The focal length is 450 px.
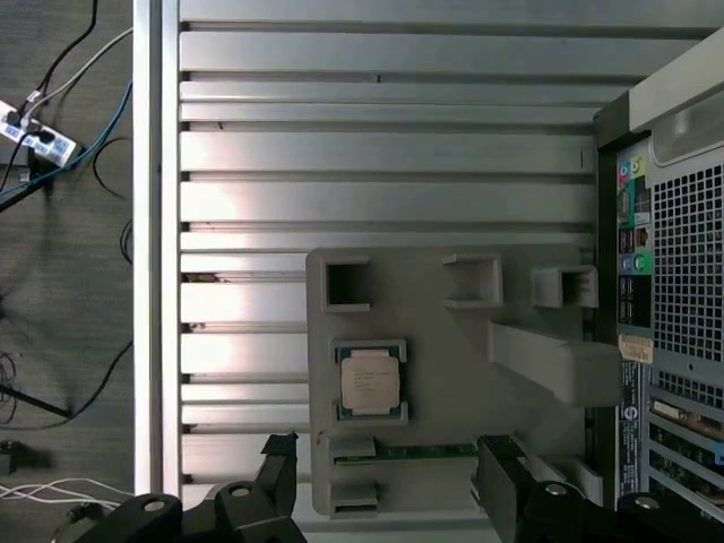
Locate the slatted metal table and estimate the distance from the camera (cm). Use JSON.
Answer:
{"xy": [385, 126], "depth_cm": 35.8}

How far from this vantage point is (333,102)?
0.358m

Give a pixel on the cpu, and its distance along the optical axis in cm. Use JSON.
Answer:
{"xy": [370, 379], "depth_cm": 33.5}

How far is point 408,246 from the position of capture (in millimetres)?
357

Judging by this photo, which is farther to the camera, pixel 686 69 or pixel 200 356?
pixel 200 356

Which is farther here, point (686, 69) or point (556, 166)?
point (556, 166)

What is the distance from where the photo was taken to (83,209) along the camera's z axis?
1157 mm

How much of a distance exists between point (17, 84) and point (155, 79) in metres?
1.147

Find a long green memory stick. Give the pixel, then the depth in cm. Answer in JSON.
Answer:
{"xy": [419, 451], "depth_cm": 34.3}

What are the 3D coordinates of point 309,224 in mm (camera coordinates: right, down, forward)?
(-42, -42, 356)

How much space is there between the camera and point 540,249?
1.163 feet

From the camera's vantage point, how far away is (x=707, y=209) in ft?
0.845

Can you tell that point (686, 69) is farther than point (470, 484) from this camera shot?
No

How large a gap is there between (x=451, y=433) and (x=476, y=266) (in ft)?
0.438

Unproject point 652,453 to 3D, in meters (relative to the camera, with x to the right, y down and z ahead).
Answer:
(0.217, 0.132, 0.331)

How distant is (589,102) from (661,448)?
272 millimetres

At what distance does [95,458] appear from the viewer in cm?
116.5

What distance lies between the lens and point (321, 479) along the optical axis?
1.142ft

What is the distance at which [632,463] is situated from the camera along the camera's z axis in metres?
0.343

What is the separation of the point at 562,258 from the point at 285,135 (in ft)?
0.793
